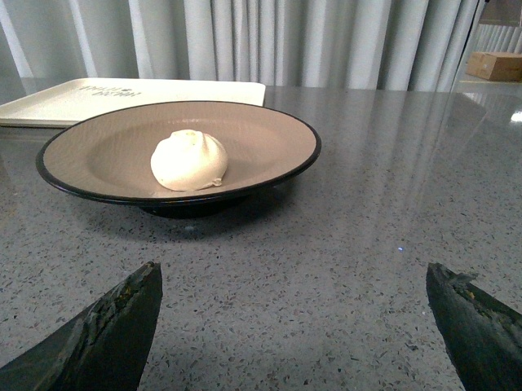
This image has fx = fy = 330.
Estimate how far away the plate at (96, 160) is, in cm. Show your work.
True span ~ 20.1 cm
Edges: (37, 157), (316, 157)
Apparent span = 316 - 37 = 279 px
Depth = focal length * true span / apparent span = 330 * 20.1 / 279 = 23.8 cm
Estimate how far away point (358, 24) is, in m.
0.645
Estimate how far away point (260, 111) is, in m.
0.340
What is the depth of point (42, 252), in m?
0.217
